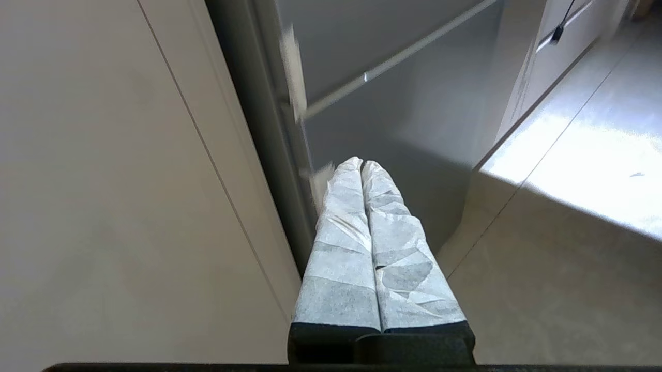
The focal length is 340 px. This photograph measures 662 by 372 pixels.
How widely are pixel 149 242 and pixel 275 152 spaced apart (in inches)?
8.00

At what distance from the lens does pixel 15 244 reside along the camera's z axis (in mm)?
320

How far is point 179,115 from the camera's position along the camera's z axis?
14.76 inches

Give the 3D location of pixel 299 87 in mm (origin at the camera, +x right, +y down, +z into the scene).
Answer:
(-39, -127, 417)

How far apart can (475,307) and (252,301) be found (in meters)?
0.732

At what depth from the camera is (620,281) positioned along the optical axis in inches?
40.79

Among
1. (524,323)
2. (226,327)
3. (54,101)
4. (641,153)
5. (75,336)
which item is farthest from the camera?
(641,153)

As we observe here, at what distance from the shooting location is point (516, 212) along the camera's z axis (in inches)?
50.32

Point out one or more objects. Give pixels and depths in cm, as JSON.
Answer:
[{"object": "beige cabinet panel", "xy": [118, 181], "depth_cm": 36.1}]

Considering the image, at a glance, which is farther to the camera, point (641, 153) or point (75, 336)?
point (641, 153)

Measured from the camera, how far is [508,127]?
154.0 cm

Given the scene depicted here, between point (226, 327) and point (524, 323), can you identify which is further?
point (524, 323)

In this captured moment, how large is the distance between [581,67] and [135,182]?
2.481m

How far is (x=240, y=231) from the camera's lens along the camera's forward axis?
20.51 inches

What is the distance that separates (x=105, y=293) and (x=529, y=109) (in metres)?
1.949

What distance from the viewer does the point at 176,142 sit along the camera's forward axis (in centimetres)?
38.6

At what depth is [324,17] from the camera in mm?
391

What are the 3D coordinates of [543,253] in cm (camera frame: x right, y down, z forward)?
(72.0, 21.5, 113.7)
